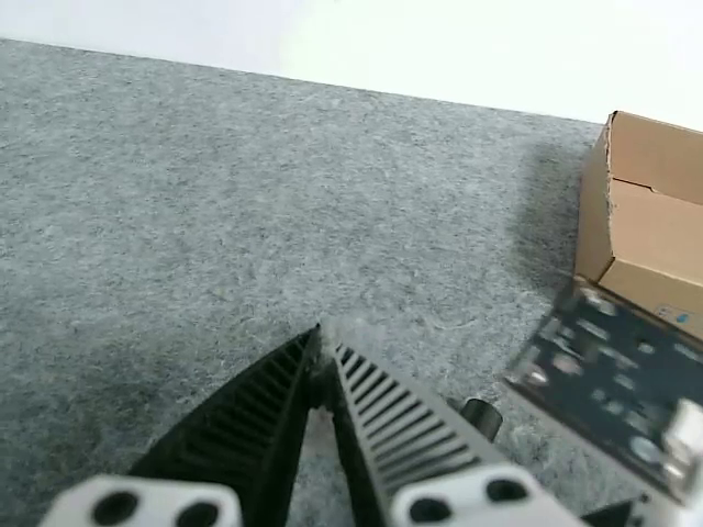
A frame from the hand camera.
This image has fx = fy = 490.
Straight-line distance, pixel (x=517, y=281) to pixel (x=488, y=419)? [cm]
About 10.2 centimeters
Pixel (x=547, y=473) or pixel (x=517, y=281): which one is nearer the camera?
Pixel (x=547, y=473)
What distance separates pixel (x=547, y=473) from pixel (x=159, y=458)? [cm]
About 18.9 centimeters
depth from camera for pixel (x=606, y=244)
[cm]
About 25.5 centimeters
